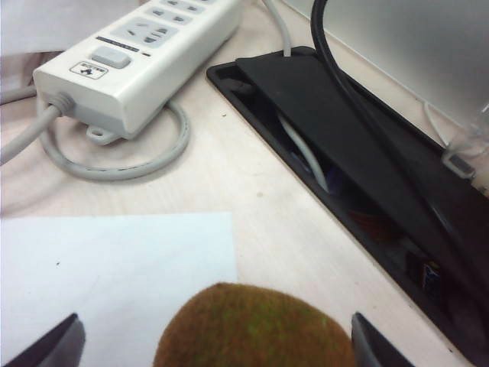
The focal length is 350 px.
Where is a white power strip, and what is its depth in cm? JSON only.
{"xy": [121, 74], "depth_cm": 20.0}
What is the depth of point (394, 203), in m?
0.20
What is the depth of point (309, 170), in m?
0.23
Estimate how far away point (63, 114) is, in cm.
19.9
